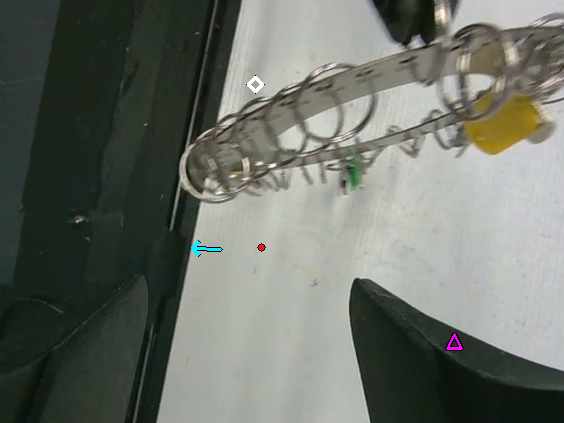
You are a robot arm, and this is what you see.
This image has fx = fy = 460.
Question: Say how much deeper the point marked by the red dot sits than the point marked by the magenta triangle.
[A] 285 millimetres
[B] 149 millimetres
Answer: [A]

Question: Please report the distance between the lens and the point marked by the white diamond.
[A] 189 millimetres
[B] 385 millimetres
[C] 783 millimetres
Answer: [B]

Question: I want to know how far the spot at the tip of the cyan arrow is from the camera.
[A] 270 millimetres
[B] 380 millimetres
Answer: [B]

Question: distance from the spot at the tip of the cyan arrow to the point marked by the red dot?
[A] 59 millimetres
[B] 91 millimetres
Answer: [A]

